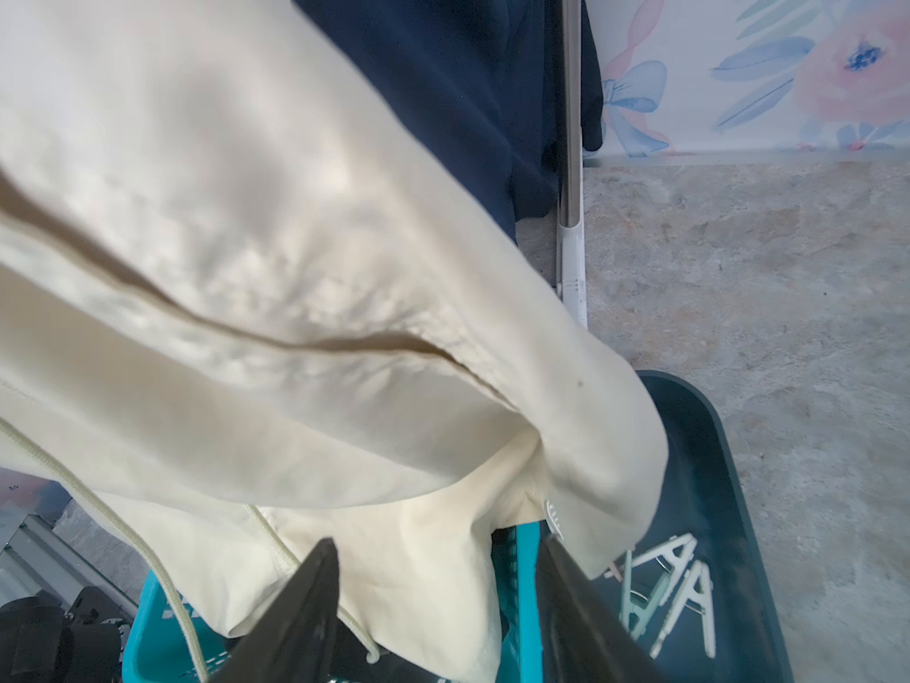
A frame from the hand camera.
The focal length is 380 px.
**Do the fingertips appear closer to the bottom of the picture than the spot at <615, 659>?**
No.

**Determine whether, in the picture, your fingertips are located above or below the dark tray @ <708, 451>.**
The fingertips appear below the dark tray @ <708, 451> in the picture.

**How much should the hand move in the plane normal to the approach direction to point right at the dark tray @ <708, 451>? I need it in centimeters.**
It's 21.9 cm right and 13.1 cm down in the gripper's frame.

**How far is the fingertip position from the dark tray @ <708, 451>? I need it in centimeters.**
31.7 cm, roughly.

